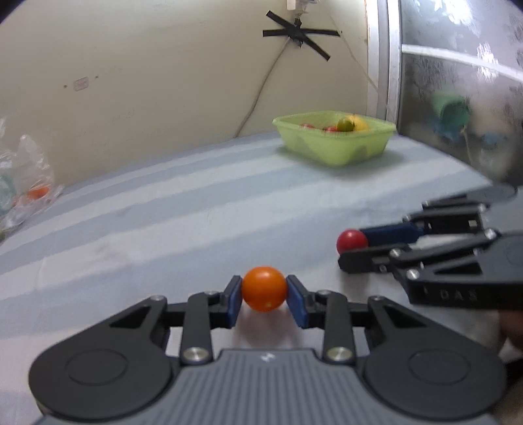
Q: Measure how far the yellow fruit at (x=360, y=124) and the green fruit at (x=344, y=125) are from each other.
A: 0.038 m
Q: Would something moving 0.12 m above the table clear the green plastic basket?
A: yes
